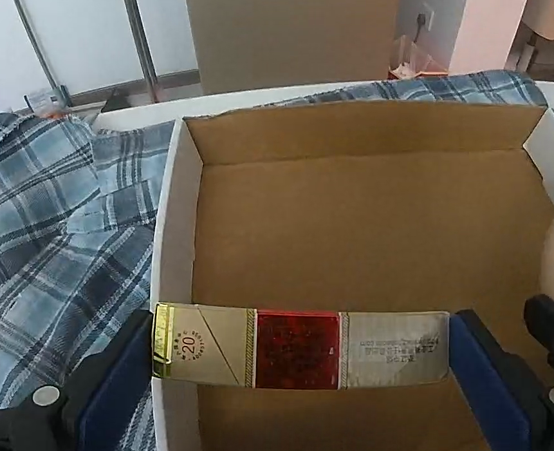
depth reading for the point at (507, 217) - 212mm.
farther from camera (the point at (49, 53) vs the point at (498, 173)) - The point at (49, 53).
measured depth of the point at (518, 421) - 64mm.
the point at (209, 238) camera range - 209mm.
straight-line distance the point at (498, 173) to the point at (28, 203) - 308mm.
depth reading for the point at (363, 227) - 212mm.
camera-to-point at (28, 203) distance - 217mm.
